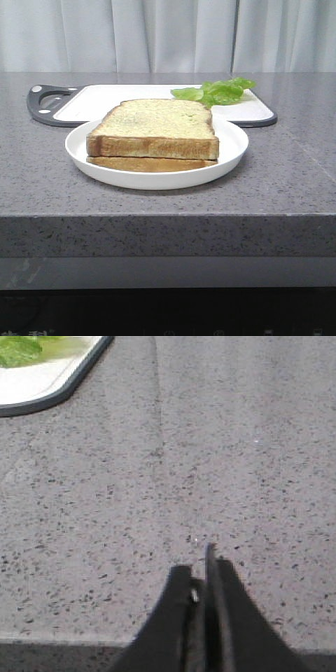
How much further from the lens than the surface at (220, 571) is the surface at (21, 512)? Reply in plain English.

Depth-wise, the surface at (21, 512) exceeds the surface at (220, 571) by 0.16 m.

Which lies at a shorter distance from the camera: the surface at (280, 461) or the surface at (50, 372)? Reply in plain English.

Out of the surface at (280, 461) and the surface at (50, 372), closest to the camera is the surface at (280, 461).

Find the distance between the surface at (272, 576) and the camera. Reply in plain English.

Measured from the camera, the surface at (272, 576) is 0.22 m away.

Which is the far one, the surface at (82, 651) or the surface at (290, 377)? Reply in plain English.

Depth comparison of the surface at (82, 651) and the surface at (290, 377): the farther is the surface at (290, 377).

